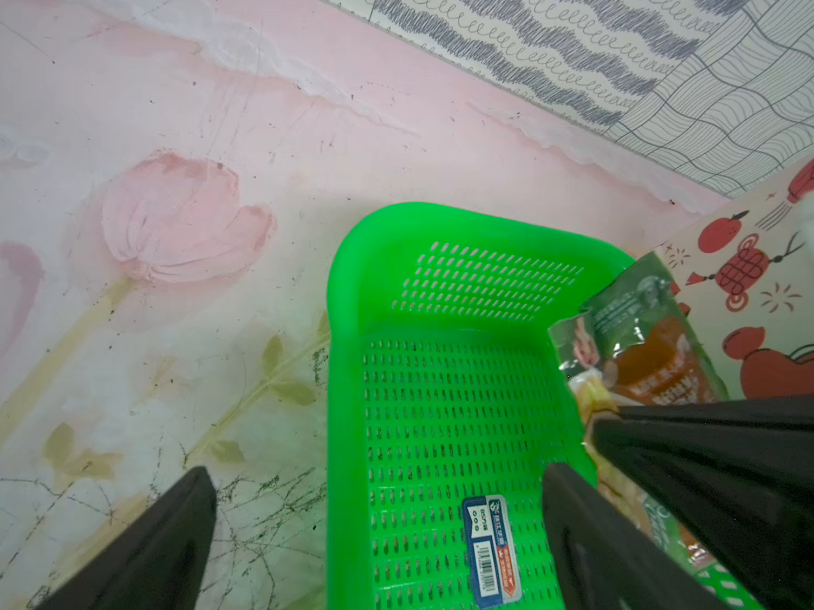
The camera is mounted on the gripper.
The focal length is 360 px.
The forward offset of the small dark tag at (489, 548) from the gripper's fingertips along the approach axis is 7.2 centimeters.
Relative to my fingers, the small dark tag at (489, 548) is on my right.
